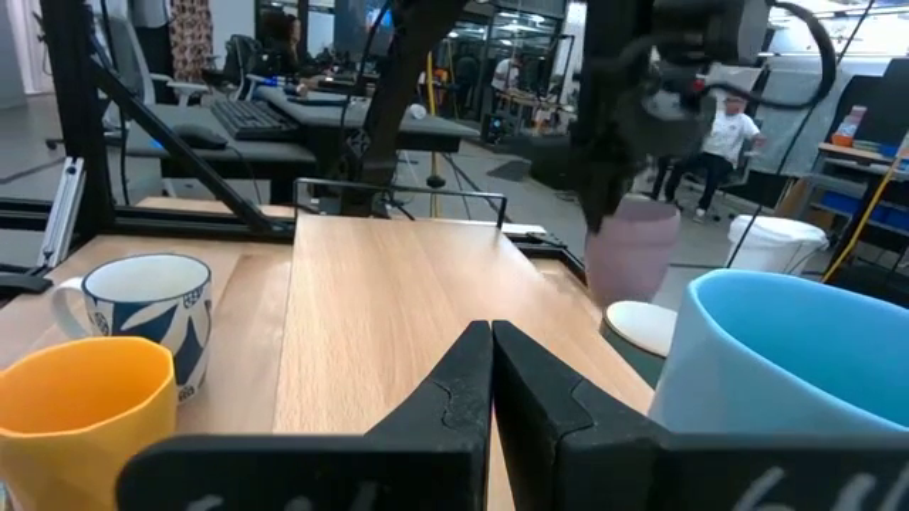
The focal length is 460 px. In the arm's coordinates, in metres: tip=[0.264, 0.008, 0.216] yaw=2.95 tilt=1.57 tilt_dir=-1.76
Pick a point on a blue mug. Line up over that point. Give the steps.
Blue mug: at (771, 378)
Going straight down, the gripper lands: below the image
Error right in the image ≈ 0.064 m
Error up in the image ≈ -0.006 m (measured in the arm's xy plane; from this camera angle, the point appears above the landing spot)
Image right, in the arm's axes = (cos(yaw), sin(yaw)) = (cos(2.95), sin(2.95)) = (-0.982, 0.190)
Image up, in the arm's axes = (-sin(yaw), cos(yaw)) = (-0.190, -0.982)
Move = error right × image right + error up × image up = 0.064 × (-0.982, 0.190) + (-0.006) × (-0.190, -0.982) = (-0.062, 0.018) m
Goal = tip + move = (0.264, 0.008) + (-0.062, 0.018) = (0.202, 0.026) m
Distance to move = √((-0.062)² + 0.018²) = 0.065 m
Lined up to begin with (within 0.02 m)? 0.065 ≥ 0.02, so no
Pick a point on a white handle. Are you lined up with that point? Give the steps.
White handle: at (71, 327)
Going straight down, the gripper lands: below the image
Error right in the image ≈ -0.285 m
Error up in the image ≈ 0.216 m
Image right, in the arm's axes = (cos(yaw), sin(yaw)) = (cos(2.95), sin(2.95)) = (-0.982, 0.190)
Image up, in the arm's axes = (-sin(yaw), cos(yaw)) = (-0.190, -0.982)
Move = error right × image right + error up × image up = -0.285 × (-0.982, 0.190) + 0.216 × (-0.190, -0.982) = (0.239, -0.266) m
Goal = tip + move = (0.264, 0.008) + (0.239, -0.266) = (0.503, -0.258) m
Distance to move = √(0.239² + (-0.266)²) = 0.358 m
Lined up (within 0.02 m)? 0.358 ≥ 0.02, so no
